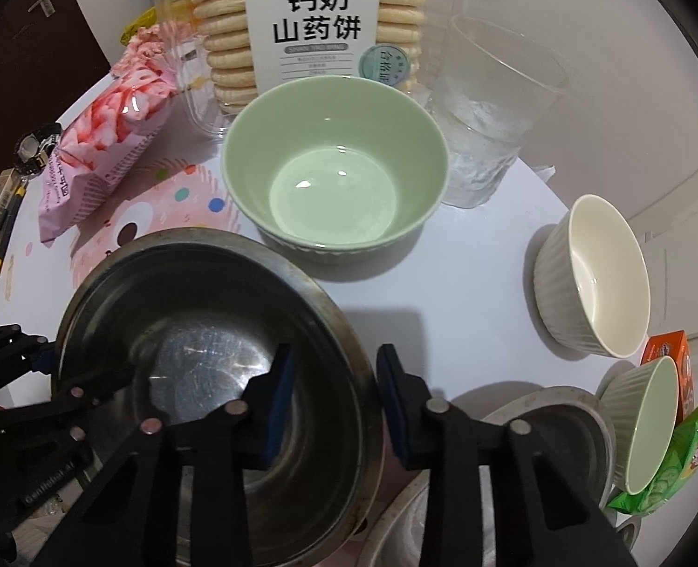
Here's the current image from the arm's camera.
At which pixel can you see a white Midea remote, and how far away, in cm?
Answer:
Not in frame.
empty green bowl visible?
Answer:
Yes.
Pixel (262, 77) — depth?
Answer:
~15.0 cm.
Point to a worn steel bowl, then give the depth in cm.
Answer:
(206, 355), 15.2 cm
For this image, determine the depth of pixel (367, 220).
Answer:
~18.2 cm.
